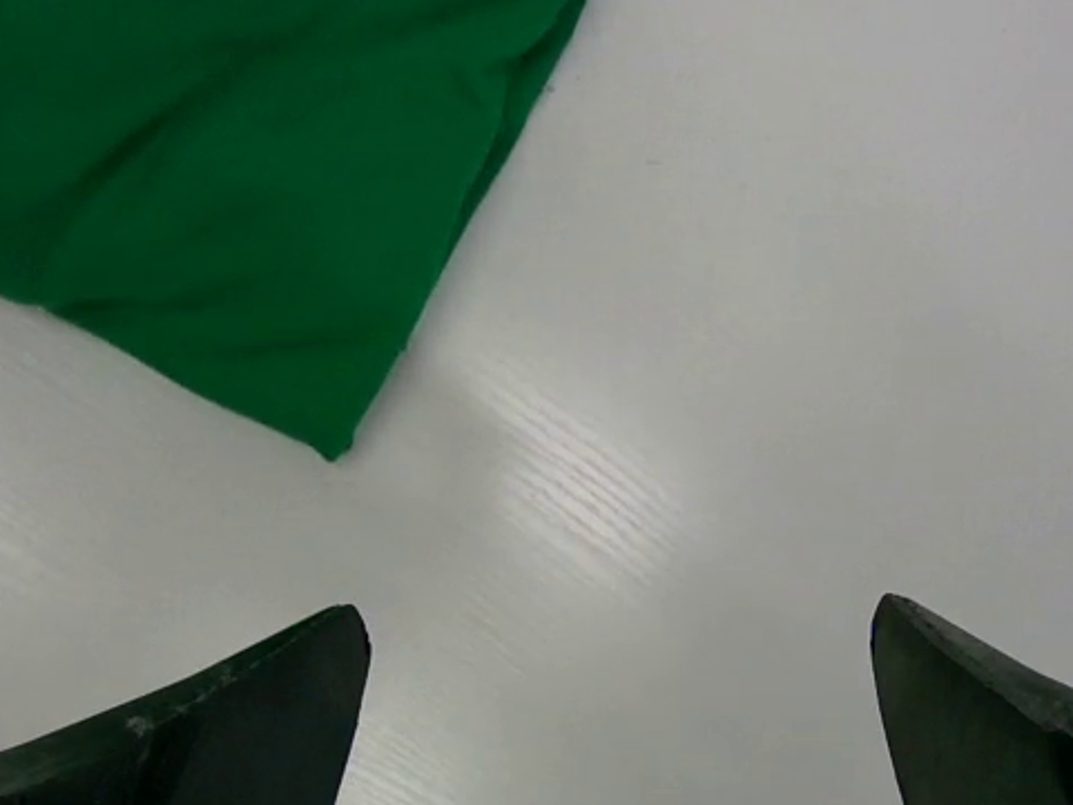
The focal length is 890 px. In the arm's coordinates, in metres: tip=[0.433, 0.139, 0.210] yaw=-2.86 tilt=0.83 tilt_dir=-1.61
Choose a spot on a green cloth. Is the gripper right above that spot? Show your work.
Green cloth: pixel (226, 166)
Where the gripper would land: (472, 517)
Error right in the image ≈ -0.074 m
Error up in the image ≈ 0.114 m
Image right, in the arm's axes = (cos(yaw), sin(yaw)) = (cos(-2.86), sin(-2.86)) = (-0.961, -0.278)
Image up, in the arm's axes = (-sin(yaw), cos(yaw)) = (0.278, -0.961)
Move = error right · image right + error up · image up = -0.074 · (-0.961, -0.278) + 0.114 · (0.278, -0.961) = (0.103, -0.089) m
New position = tip + move = (0.433, 0.139) + (0.103, -0.089) = (0.536, 0.050) m
Length of the move = √(0.103² + (-0.089)²) = 0.136 m
Lined up (within 0.02 m)? 0.136 ≥ 0.02, so no
